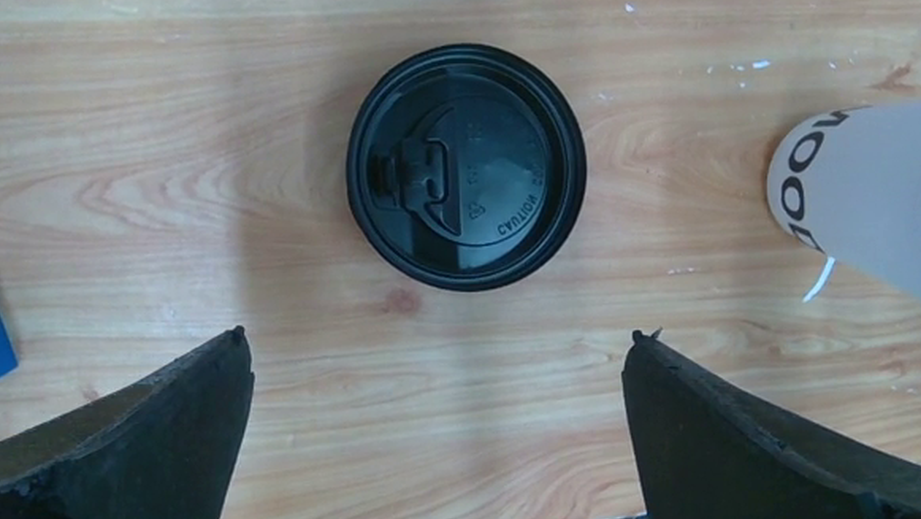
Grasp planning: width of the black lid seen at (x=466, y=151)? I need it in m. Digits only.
0.094
